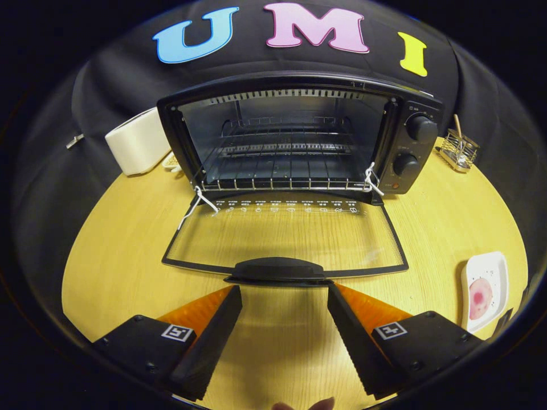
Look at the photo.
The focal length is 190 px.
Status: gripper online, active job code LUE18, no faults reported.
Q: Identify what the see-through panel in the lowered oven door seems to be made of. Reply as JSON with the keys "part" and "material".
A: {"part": "door panel", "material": "glass"}
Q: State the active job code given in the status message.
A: The active job code is LUE18.
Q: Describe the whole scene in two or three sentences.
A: A black toaster oven stands with its door lowered on a light wooden table, with a white box-shaped object to its left and a white tray with something pink on it to the right. Colorful letters spelling UMI hang on the dark cloth behind it. Two gripper fingers with orange parts reach in from the bottom of the view.
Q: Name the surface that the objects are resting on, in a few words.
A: A light wooden tabletop
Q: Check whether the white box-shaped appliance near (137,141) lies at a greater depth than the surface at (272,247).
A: Yes.
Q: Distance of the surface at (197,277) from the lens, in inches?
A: 7.9 inches.
